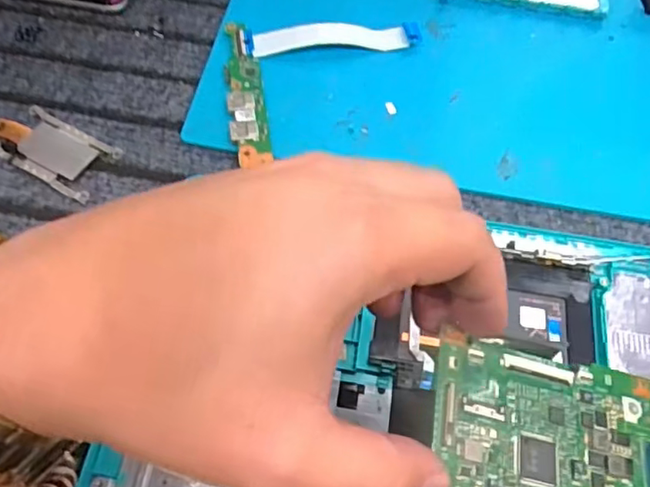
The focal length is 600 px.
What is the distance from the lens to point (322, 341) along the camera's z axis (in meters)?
0.15

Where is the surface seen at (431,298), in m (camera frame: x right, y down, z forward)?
(0.039, 0.020, 0.217)

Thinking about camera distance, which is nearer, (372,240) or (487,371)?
(372,240)

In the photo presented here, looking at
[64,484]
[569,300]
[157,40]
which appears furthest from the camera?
[157,40]

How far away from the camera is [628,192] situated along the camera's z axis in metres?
0.34

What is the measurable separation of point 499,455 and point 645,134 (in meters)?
0.25

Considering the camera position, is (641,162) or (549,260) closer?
(549,260)

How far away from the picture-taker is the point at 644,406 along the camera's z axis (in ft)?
0.74

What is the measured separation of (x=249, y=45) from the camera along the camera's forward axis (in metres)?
0.36

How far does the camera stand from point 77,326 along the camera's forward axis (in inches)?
5.65

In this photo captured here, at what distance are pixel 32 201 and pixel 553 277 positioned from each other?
10.62 inches

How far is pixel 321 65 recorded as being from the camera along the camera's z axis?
366 millimetres

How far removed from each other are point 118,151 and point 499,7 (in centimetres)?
26.4

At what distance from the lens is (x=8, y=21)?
1.230 ft

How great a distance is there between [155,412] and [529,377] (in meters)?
0.14

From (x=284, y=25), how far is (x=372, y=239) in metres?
0.26

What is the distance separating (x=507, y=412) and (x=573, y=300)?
0.11 m

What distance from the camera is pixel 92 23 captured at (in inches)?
14.92

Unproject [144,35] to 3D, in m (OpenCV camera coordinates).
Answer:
(-0.113, -0.130, 0.374)

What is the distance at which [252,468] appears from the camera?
0.15 metres

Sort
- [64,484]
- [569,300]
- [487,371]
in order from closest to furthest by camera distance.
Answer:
[64,484]
[487,371]
[569,300]

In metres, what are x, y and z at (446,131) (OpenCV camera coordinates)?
(0.070, -0.065, 0.346)
